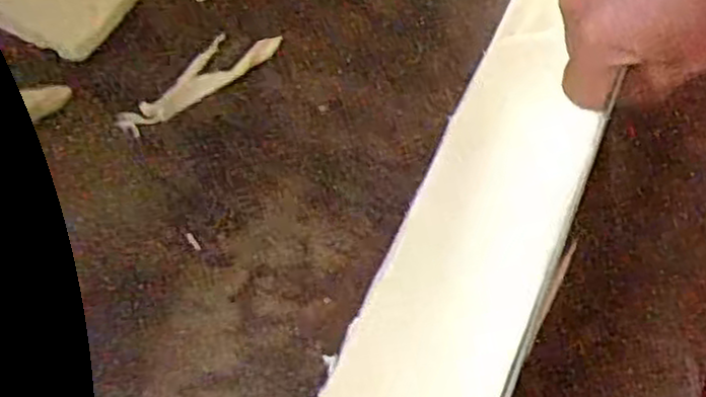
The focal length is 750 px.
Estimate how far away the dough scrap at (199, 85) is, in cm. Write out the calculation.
Edges: (130, 135), (279, 36)
Actual size ≈ 10.0 cm
Size in the image = √((279 − 130)² + (135 − 36)²) = 179 px
Distance = focal length × actual size / size in the image = 750 × 10.0 / 179 = 41.9 cm
